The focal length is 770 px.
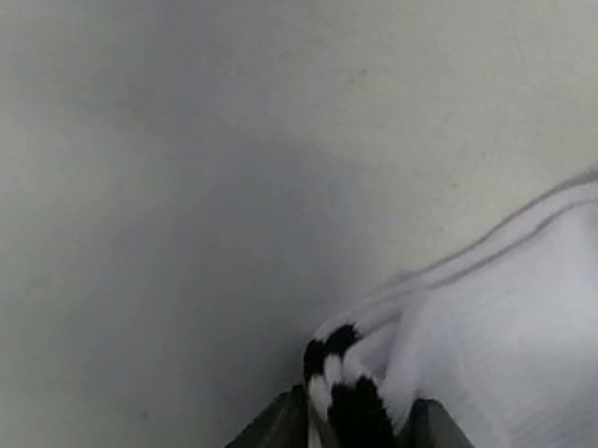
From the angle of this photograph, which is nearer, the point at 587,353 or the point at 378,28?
the point at 378,28

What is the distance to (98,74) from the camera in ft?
0.38

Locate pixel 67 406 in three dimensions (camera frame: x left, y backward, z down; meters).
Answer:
(0.040, -0.135, 0.032)

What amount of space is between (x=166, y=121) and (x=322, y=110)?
1.01 inches

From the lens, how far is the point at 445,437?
0.12 meters

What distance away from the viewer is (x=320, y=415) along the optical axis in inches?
5.80

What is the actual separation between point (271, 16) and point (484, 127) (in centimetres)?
4.6

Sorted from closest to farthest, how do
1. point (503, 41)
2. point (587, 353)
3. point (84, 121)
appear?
point (84, 121)
point (503, 41)
point (587, 353)

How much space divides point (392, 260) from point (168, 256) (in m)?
0.04

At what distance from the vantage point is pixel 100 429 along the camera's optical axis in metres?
0.14

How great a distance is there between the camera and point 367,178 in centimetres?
13.9

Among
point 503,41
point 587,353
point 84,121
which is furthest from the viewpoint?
point 587,353

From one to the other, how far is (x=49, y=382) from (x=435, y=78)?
85mm

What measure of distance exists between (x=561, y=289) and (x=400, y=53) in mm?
66

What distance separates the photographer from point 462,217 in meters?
0.15

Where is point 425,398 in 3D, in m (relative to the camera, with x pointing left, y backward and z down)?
(-0.026, -0.153, 0.036)

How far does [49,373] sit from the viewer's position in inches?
5.18

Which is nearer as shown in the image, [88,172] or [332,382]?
[88,172]

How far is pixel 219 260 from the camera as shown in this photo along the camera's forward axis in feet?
0.44

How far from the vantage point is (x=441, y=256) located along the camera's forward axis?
15.3 cm

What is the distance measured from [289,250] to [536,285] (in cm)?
5.7

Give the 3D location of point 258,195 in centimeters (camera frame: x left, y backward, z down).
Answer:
(0.7, -13.3, -0.5)
